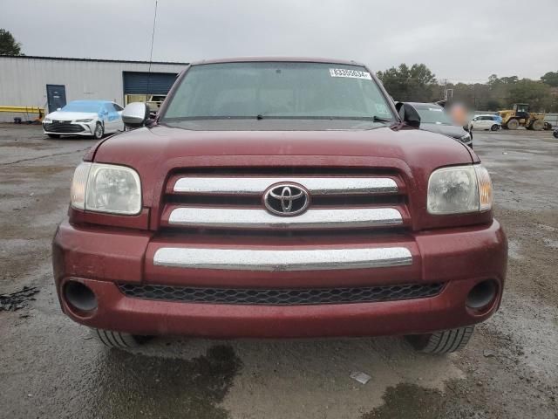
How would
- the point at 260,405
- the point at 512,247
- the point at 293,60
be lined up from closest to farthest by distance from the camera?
the point at 260,405
the point at 293,60
the point at 512,247

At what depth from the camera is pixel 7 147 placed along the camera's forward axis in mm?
13914

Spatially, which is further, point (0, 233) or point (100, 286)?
point (0, 233)

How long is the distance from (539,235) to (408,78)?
69.7m

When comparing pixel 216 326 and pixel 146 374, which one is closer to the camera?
pixel 216 326

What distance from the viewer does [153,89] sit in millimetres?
31141

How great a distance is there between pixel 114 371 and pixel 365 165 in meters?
1.63

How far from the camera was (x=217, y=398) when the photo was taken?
206cm

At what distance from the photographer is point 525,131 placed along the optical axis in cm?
3875

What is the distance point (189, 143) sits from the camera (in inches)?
73.9

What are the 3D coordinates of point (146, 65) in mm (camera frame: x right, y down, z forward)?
(-9161, -9942, 30609)

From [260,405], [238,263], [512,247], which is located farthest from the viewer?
[512,247]

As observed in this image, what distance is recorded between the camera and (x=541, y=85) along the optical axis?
196 feet

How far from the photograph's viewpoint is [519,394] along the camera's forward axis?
211 centimetres

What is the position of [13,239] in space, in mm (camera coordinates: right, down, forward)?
(-2673, 303, 4473)

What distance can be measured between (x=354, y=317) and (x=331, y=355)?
0.79m

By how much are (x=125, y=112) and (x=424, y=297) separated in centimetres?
229

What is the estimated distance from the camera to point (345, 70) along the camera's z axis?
329 cm

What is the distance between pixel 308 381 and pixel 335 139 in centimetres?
119

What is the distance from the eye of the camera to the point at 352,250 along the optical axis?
1.72m

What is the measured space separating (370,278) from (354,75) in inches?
78.8

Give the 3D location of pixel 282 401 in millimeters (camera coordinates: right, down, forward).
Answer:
(18, 885, 2055)

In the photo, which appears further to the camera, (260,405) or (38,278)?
(38,278)
